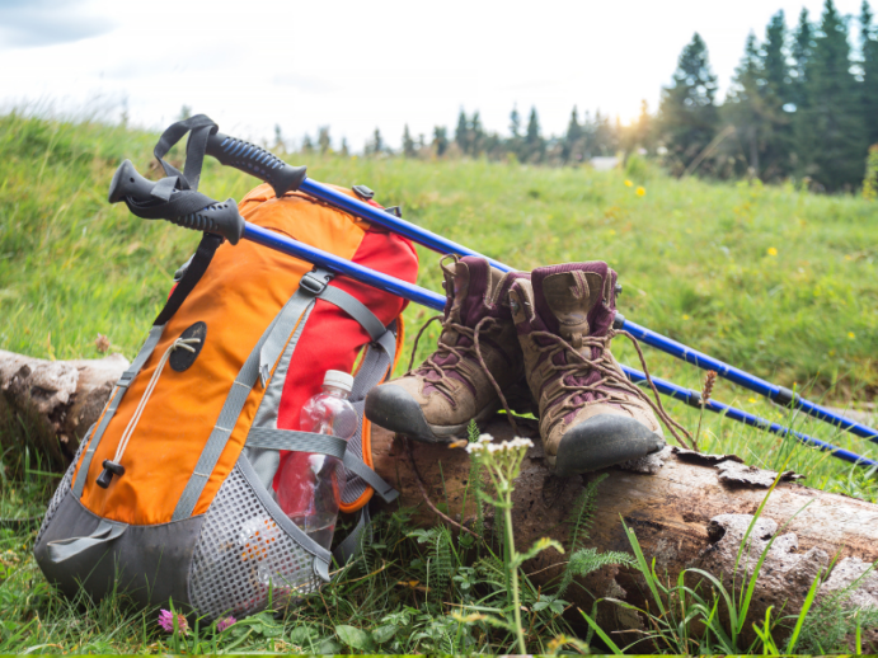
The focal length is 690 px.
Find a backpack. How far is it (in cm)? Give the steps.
Pixel: (229, 421)
Opposite edges: (130, 592), (366, 188)
Size in pixels = sqrt((366 - 130)^2 + (592 - 188)^2) = 468 px
Physical size ≈ 47.4 cm
Depth = focal length * physical size / size in pixels = 690 * 47.4 / 468 = 69.9 cm
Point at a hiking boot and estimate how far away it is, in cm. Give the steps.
Pixel: (578, 369)
Opposite edges: (550, 267), (609, 465)
Size in pixels = sqrt((609 - 550)^2 + (465 - 267)^2) = 207 px
Physical size ≈ 20.5 cm
Depth = focal length * physical size / size in pixels = 690 * 20.5 / 207 = 68.3 cm
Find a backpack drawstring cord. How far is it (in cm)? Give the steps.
Pixel: (149, 393)
Opposite edges: (113, 460), (183, 338)
Size in pixels = sqrt((183 - 113)^2 + (460 - 338)^2) = 141 px
Physical size ≈ 14.7 cm
Depth = focal length * physical size / size in pixels = 690 * 14.7 / 141 = 71.9 cm
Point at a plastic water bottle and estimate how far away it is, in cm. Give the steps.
Pixel: (318, 470)
Opposite edges: (305, 531), (337, 371)
Size in pixels = sqrt((337 - 305)^2 + (531 - 371)^2) = 163 px
Physical size ≈ 17.2 cm
Depth = focal length * physical size / size in pixels = 690 * 17.2 / 163 = 72.8 cm
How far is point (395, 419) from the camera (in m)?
0.667
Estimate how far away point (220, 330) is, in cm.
71.2
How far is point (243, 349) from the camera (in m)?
0.706
